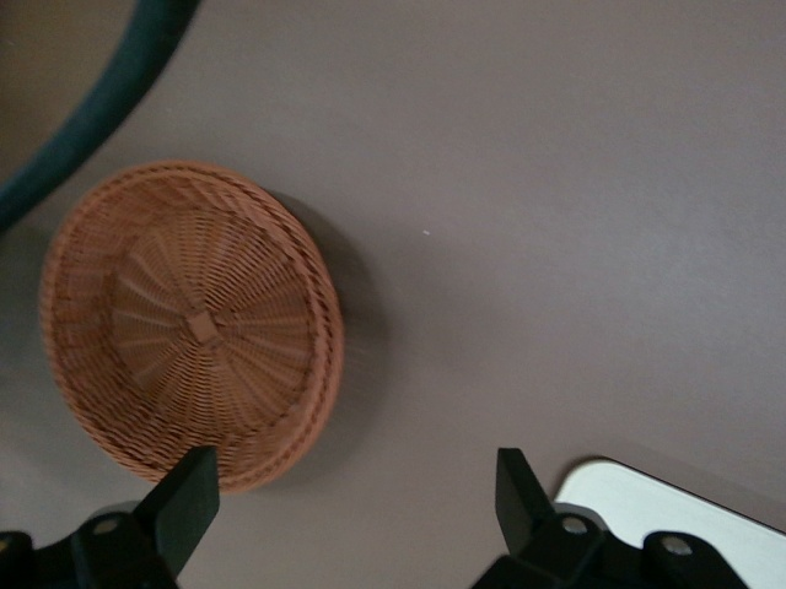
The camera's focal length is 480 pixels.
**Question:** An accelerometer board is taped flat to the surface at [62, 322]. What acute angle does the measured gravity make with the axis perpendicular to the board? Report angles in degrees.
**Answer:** approximately 59°

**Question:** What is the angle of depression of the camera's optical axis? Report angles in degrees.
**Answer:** approximately 75°

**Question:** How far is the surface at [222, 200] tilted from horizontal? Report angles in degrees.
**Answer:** approximately 59°

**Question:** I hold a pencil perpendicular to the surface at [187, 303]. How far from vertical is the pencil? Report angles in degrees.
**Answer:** approximately 4°

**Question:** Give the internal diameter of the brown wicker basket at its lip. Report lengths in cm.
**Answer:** approximately 27 centimetres

